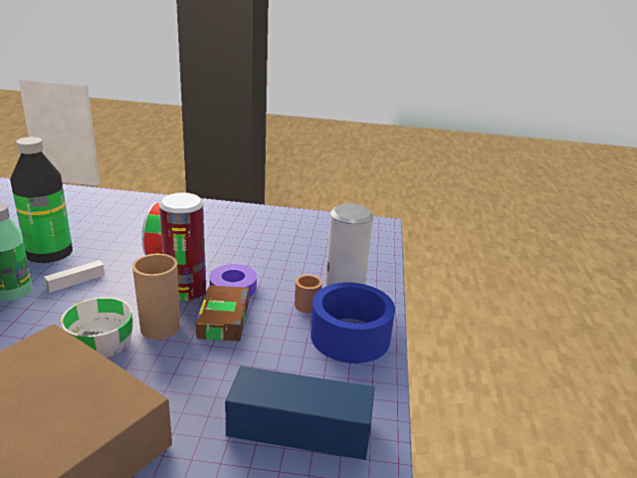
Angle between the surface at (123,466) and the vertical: 0°
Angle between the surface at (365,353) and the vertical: 0°
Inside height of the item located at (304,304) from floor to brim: 35 mm
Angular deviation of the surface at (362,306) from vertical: 0°
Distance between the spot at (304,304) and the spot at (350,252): 94 mm
